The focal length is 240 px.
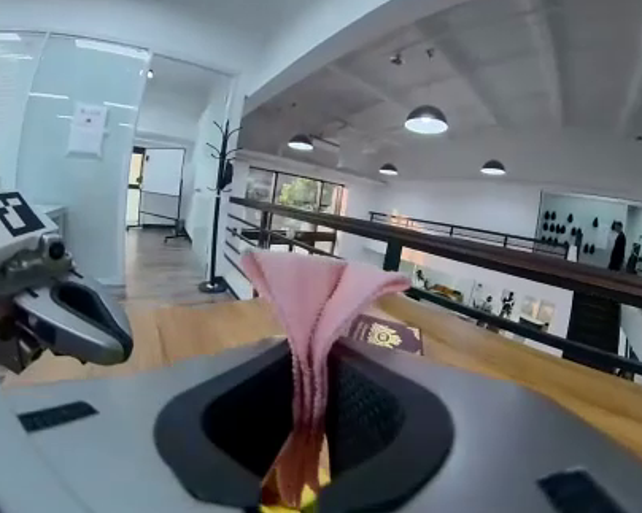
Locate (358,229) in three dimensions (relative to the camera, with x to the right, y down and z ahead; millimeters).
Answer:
(179, -127, 1133)

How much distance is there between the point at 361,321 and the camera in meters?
0.523

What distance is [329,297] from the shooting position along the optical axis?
0.305ft

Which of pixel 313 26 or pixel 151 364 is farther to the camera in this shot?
pixel 313 26

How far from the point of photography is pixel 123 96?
1.479 metres

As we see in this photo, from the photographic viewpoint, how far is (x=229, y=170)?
2105 mm

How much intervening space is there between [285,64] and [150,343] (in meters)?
2.064

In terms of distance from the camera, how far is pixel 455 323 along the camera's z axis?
655 millimetres

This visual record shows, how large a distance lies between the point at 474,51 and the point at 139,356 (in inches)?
163.02

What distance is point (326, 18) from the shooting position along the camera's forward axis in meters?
1.147

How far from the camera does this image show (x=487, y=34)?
5.968 feet

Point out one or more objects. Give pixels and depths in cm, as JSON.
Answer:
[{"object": "cloth", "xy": [310, 296], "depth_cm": 9.3}]

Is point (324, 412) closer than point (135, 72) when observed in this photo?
Yes

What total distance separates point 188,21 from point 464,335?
3130mm

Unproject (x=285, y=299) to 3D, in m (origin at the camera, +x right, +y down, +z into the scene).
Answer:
(-0.014, 0.016, 0.091)

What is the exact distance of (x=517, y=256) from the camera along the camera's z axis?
2.045 feet

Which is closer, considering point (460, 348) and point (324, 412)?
point (324, 412)

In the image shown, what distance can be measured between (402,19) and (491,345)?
1495 mm
